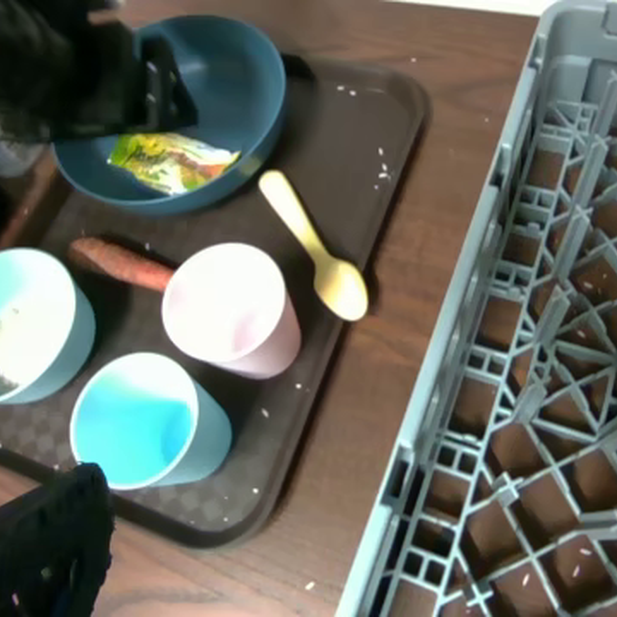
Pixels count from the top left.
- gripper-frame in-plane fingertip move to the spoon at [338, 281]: 27mm left; 80mm down.
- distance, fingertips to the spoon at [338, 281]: 313mm.
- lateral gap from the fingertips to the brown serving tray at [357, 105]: 18mm left.
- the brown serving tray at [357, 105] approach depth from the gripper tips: 448mm.
